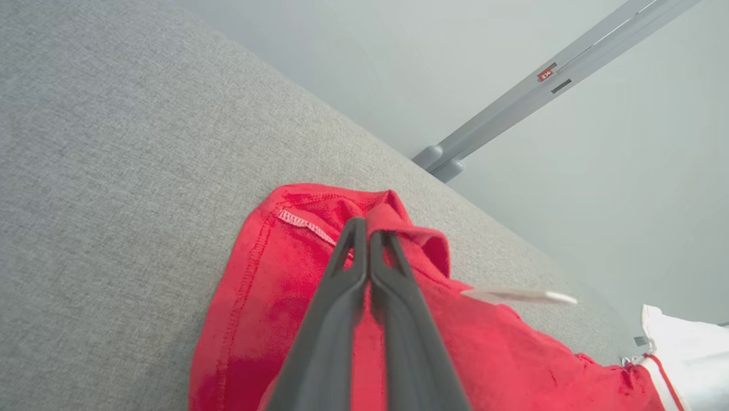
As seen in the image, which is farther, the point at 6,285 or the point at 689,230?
the point at 689,230

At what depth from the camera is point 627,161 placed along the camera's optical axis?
72.1cm

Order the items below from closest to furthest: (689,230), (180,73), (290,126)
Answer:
(180,73) < (290,126) < (689,230)

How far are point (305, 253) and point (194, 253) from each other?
0.07 meters

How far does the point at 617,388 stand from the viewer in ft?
0.75

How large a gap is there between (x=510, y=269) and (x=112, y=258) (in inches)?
15.53

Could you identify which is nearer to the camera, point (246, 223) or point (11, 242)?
point (11, 242)

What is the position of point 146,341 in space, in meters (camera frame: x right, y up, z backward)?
(-0.103, -0.064, -0.151)

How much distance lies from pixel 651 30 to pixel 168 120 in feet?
2.33

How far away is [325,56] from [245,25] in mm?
146

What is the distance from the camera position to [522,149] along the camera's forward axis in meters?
0.73

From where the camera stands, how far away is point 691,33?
20.60 inches

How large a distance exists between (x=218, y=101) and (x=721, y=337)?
1.496 ft

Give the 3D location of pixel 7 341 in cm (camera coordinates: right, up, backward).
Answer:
(-14.4, -5.5, -12.3)

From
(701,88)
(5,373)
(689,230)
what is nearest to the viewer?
(5,373)

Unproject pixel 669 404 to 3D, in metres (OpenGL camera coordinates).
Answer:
(0.237, -0.155, -0.247)

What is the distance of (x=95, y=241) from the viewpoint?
0.516ft

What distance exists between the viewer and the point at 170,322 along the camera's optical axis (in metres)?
0.16

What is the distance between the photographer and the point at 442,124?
2.285 ft

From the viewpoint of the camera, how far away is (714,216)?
80.6cm

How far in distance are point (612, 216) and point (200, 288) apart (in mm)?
991

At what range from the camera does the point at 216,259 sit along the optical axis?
189mm

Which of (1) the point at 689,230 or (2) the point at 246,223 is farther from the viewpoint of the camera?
(1) the point at 689,230
